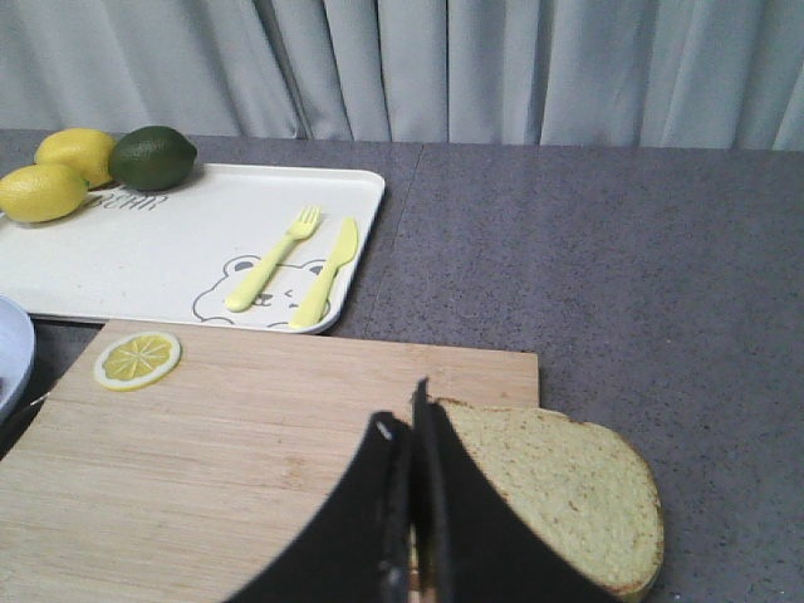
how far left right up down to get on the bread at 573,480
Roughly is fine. That's 9 cm to the right and 14 cm down.
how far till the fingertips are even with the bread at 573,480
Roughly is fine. About 18 cm along the axis.
